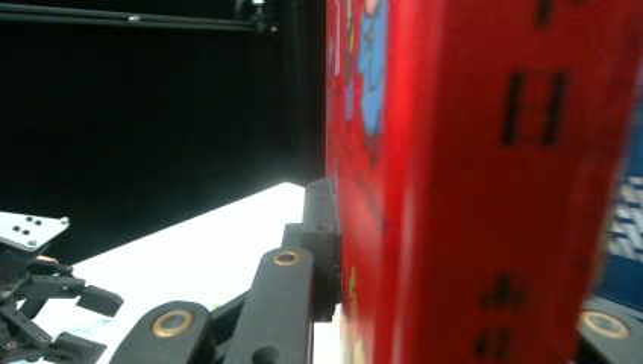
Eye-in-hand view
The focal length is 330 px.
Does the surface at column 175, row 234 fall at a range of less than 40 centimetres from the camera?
nope

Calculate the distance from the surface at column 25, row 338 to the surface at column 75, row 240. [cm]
95.9 centimetres

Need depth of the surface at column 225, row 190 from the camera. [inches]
57.5 inches

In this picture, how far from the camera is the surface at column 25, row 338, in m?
0.255 metres

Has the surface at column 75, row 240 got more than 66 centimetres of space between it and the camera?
yep

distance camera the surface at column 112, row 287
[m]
0.404 metres

